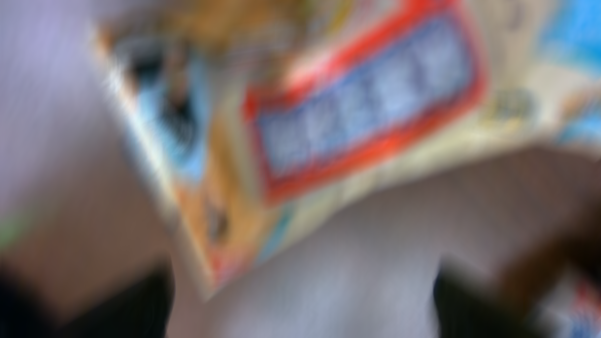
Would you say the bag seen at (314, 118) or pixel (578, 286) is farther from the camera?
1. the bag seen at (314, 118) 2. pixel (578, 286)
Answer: 2.
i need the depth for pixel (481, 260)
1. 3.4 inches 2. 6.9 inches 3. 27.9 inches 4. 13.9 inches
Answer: 2.
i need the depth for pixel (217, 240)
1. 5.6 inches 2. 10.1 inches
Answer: 1.
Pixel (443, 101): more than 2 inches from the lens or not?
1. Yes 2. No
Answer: 1.
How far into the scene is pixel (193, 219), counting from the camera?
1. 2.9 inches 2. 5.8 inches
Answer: 2.
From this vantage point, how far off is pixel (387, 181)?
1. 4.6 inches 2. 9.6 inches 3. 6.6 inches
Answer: 3.
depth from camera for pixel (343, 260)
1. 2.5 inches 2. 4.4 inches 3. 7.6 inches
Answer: 3.
